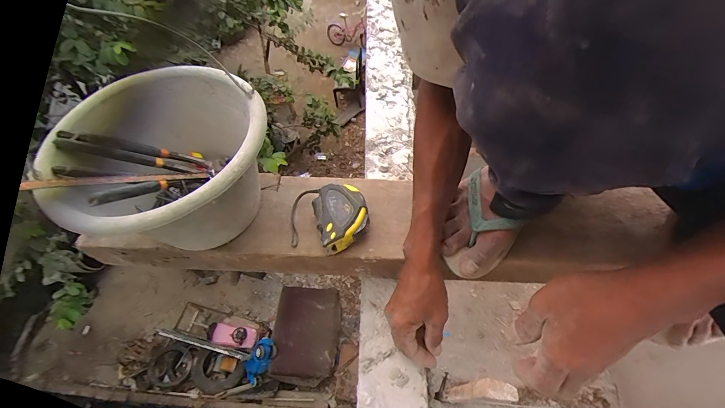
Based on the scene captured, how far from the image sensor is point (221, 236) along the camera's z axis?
46.3 centimetres

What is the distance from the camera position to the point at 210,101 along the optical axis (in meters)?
0.555

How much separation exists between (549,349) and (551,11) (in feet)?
0.906

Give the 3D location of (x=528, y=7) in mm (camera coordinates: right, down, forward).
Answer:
(55, -66, 112)

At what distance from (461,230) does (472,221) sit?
0.75 inches

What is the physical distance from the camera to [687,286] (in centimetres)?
22.7

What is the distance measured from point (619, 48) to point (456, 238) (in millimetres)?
380

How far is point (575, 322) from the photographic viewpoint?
10.54 inches

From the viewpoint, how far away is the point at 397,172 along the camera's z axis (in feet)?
2.141

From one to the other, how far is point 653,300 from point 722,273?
42 millimetres

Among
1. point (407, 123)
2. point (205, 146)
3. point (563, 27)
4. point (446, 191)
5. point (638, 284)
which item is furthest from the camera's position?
point (407, 123)

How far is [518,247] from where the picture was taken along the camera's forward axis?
482 millimetres

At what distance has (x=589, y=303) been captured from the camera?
0.262m

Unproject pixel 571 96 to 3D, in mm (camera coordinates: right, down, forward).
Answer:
(68, -35, 109)

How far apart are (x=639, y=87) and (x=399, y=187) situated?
44.1 centimetres

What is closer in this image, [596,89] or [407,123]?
[596,89]

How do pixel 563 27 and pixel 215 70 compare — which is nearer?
pixel 563 27

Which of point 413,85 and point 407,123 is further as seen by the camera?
point 413,85

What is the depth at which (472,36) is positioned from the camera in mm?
137

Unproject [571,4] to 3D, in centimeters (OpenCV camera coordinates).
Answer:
(6.4, -6.1, 10.2)

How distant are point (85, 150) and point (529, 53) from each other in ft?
1.663

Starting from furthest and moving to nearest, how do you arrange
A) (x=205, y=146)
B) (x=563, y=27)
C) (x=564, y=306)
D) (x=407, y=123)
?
(x=407, y=123) → (x=205, y=146) → (x=564, y=306) → (x=563, y=27)

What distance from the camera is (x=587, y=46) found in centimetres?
10.1
